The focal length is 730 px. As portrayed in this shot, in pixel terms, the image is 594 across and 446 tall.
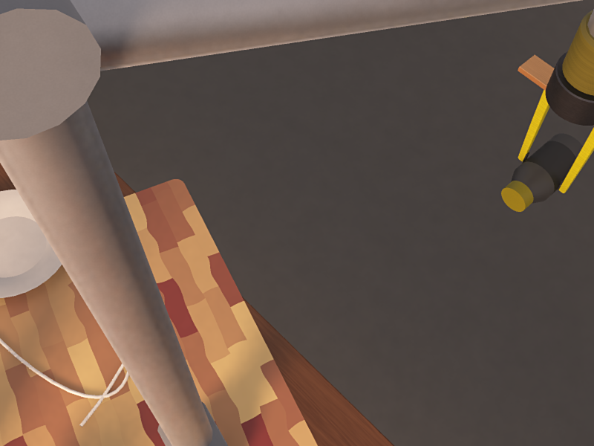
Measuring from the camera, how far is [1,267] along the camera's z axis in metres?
1.029

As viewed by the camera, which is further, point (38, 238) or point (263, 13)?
point (38, 238)

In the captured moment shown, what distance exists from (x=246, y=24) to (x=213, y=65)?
6.804 ft

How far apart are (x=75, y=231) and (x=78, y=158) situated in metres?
0.053

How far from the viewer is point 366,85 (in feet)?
7.580

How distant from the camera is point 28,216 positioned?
1074 millimetres

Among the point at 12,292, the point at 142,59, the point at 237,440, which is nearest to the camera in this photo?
the point at 142,59

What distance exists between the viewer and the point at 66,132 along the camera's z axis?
300 millimetres

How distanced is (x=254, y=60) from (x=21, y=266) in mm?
1459

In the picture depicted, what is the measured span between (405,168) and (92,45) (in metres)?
1.928

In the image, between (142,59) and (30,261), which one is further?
(30,261)

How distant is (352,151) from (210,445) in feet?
4.873

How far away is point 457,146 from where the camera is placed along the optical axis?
7.215ft

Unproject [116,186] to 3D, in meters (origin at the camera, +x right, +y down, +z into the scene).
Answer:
(-0.091, -0.019, 0.366)

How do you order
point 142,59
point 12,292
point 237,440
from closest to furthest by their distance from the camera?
point 142,59
point 237,440
point 12,292

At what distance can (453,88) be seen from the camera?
7.621 feet

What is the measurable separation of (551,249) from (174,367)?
1669mm

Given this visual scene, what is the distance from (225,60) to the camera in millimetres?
2337

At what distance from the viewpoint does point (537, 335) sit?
6.164 ft

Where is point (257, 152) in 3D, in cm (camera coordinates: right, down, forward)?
(-11.7, -20.7, 214.7)

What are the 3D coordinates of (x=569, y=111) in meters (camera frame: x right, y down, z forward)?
(0.236, -0.096, 0.629)

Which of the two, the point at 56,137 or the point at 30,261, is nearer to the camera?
the point at 56,137

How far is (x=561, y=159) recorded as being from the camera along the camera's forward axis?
0.743 meters
